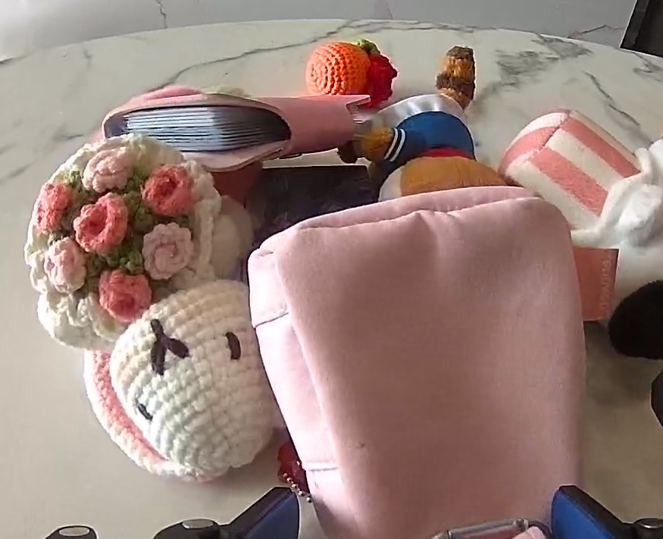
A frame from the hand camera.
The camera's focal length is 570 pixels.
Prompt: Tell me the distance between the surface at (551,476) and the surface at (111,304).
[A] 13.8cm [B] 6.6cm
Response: [A]

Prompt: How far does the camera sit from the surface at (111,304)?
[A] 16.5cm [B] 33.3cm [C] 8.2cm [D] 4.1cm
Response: [A]

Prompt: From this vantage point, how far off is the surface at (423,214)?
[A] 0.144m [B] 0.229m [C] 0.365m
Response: [A]

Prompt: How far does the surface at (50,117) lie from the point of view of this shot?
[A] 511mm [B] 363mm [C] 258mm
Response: [B]

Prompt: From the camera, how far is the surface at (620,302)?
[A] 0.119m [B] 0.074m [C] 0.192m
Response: [C]

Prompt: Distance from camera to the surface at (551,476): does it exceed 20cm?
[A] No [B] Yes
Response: [A]

